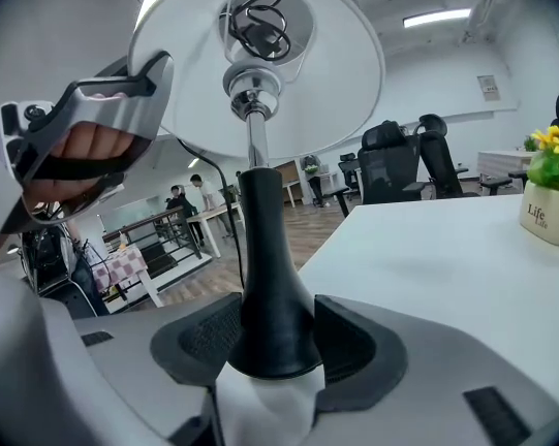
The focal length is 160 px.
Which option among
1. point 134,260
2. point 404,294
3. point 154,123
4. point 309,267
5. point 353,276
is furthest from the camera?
point 134,260

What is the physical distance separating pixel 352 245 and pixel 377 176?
1.093 m

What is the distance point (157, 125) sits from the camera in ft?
0.319

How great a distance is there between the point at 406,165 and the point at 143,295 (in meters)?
3.348

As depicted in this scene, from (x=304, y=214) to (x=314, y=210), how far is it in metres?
0.339

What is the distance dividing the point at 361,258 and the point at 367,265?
23 millimetres

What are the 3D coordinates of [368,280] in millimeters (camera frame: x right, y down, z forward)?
(123, 80, 195)

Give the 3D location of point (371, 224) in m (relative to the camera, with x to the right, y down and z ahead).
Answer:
(0.227, 0.005, 0.356)

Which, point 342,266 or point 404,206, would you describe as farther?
point 404,206

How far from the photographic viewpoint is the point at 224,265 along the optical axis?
2.196 m

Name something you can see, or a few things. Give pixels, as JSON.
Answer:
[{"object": "black stem", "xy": [265, 291]}]

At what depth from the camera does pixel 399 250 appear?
22.8 centimetres

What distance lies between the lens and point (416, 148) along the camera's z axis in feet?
2.604

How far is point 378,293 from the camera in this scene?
0.547 ft

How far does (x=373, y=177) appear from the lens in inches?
44.06

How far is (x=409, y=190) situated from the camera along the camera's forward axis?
2.075 ft

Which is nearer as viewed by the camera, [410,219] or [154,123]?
[154,123]

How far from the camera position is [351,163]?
2.927 metres
